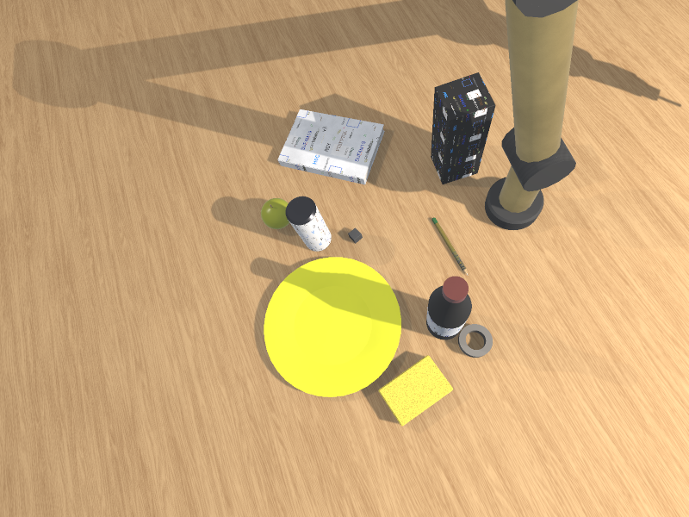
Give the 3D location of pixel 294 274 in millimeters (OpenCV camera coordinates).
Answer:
(-93, 30, 755)

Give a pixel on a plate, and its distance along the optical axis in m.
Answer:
(332, 327), 0.723 m

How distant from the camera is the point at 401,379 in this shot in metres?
0.648

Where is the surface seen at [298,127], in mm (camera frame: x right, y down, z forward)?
(-99, -282, 860)

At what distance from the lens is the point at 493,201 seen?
717mm

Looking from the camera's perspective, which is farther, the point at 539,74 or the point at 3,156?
the point at 3,156

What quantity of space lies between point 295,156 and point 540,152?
0.481 metres

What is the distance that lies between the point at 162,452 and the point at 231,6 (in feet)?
3.485

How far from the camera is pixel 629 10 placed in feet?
2.760

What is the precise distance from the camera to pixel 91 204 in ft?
3.000

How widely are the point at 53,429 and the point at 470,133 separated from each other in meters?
0.919

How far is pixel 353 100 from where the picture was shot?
2.907ft

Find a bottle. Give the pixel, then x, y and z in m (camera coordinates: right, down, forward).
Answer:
(449, 308), at (0.136, 0.066, 0.523)

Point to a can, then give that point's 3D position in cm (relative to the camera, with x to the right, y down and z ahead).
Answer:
(308, 223), at (-5.9, -5.8, 66.3)

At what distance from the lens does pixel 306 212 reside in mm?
661

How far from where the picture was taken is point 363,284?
0.732m

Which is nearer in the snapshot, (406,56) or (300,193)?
(300,193)

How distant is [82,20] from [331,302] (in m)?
1.121

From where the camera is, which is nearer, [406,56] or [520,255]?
[520,255]

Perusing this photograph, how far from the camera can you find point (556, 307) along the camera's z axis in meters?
0.673
